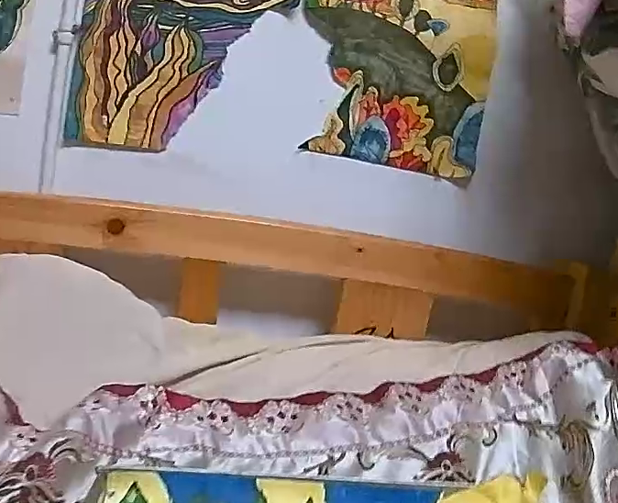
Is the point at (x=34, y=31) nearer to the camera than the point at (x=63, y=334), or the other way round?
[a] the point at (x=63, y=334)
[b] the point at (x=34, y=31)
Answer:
[a]
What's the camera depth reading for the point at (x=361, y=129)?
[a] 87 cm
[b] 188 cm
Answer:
[a]
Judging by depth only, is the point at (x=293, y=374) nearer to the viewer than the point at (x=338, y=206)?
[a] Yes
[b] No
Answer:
[a]
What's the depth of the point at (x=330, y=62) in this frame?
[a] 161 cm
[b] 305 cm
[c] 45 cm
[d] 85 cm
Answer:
[d]
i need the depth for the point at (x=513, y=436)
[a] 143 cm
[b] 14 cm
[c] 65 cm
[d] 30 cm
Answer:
[c]
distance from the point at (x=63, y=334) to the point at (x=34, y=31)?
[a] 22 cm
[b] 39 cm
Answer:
[b]
